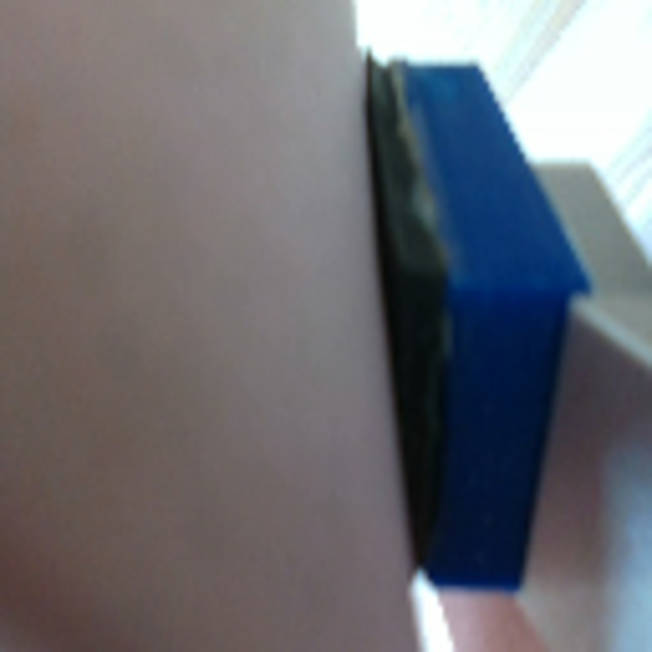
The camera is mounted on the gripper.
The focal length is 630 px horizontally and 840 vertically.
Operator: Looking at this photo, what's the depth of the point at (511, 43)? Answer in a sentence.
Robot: Its depth is about 392 millimetres.
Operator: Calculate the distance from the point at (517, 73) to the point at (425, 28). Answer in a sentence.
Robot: The distance is about 63 millimetres.
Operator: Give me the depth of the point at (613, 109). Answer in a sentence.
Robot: I'd say 411 millimetres.
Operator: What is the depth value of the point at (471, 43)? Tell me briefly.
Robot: Estimated at 390 millimetres.
